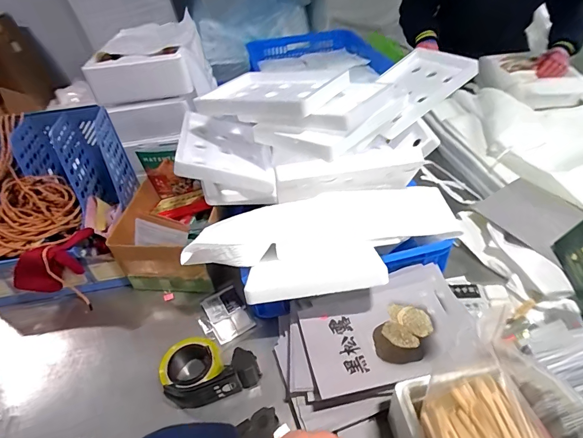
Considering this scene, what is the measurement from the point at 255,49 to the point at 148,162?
82.5 cm

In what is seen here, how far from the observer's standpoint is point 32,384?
66.8 cm

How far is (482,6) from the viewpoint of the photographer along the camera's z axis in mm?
1250

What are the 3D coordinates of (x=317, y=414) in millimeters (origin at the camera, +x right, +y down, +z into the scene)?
(40, 298, 557)

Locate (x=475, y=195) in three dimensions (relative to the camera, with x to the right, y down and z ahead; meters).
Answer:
(0.468, -0.060, 0.930)

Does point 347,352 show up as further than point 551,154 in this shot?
No

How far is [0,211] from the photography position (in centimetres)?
75.7

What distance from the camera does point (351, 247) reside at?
616 millimetres

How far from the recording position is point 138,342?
2.341ft

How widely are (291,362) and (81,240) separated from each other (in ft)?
1.73

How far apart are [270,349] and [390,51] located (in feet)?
3.52

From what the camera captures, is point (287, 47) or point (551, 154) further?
point (287, 47)

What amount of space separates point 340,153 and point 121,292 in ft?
1.84

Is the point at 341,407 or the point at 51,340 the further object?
the point at 51,340

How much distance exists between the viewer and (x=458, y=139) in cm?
96.4

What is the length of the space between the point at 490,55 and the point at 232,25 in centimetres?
128.2

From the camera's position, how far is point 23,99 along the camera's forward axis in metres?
1.19

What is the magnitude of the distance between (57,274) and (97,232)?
116 millimetres

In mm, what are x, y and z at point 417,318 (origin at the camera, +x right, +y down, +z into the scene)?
(215, 169, 621)

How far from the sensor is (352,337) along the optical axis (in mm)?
603

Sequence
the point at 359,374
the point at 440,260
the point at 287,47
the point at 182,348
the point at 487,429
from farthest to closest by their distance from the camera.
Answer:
the point at 287,47, the point at 440,260, the point at 182,348, the point at 359,374, the point at 487,429

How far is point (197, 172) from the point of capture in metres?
0.69

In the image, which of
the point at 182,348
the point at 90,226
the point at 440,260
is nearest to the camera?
the point at 182,348
